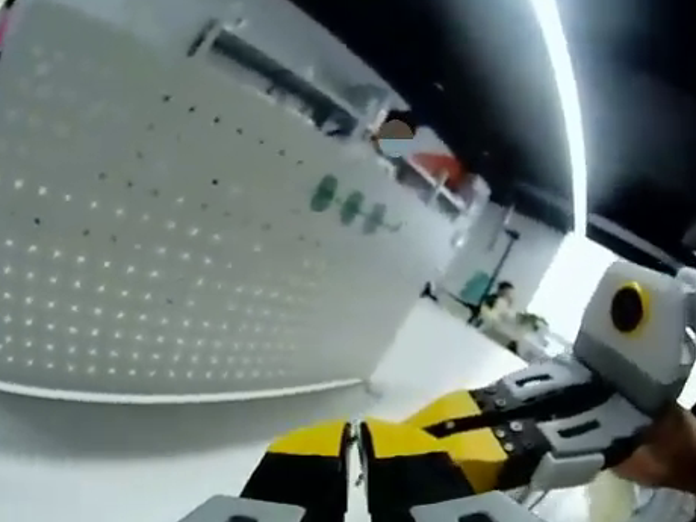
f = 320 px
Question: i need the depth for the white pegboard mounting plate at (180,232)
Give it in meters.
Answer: 0.274 m

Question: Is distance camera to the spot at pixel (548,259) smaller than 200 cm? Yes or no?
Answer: no

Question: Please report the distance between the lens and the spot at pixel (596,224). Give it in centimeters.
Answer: 364.1 cm

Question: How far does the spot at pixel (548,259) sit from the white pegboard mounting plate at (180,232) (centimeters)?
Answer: 524.9 cm

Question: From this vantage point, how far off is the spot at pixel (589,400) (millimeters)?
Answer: 121 mm

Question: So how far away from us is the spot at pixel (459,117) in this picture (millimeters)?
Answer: 3562 mm

